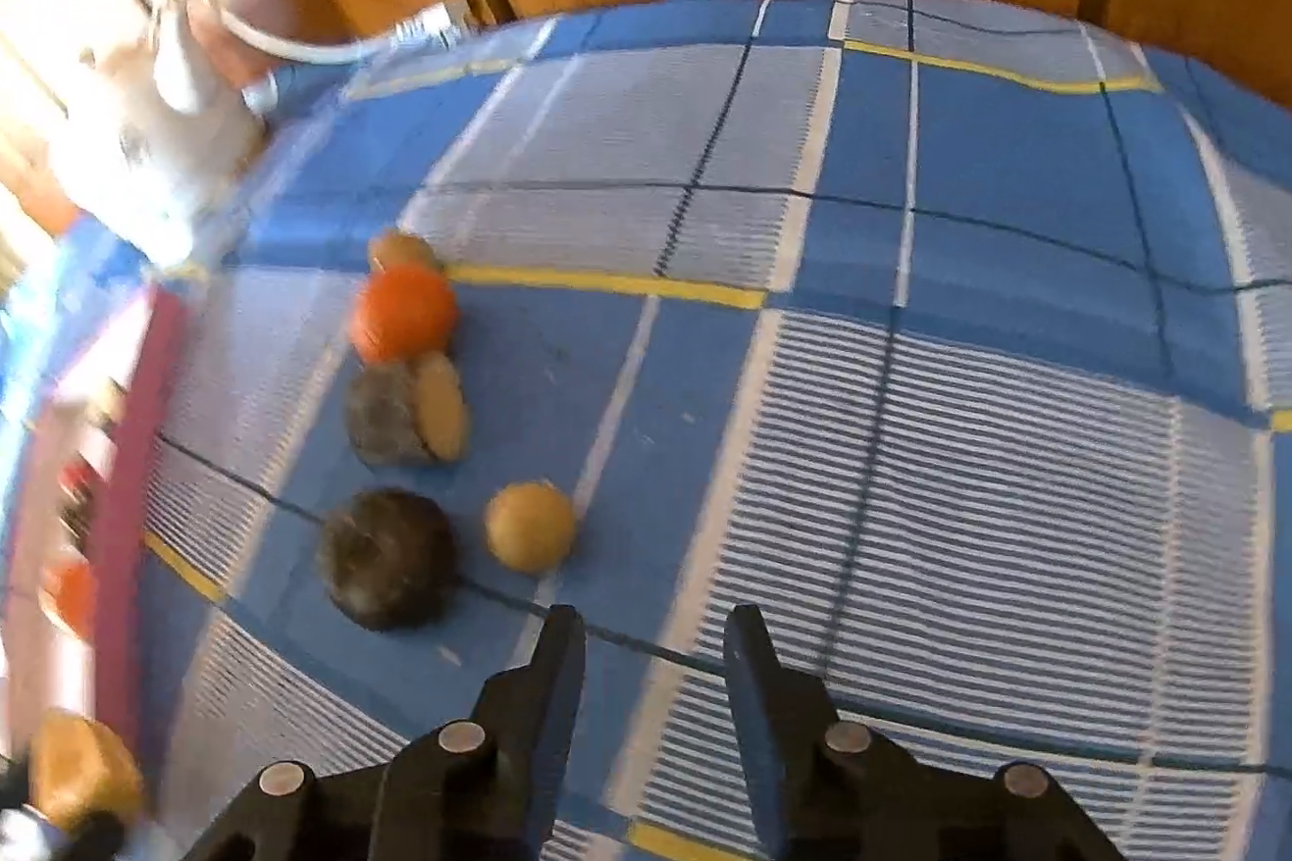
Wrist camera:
> From this photo, how wide is the small tan round fruit at column 531, row 522? Use m.
0.024
> What depth would a depth sensor at the camera report for the dark round fruit at column 384, row 553? Use m.
0.156
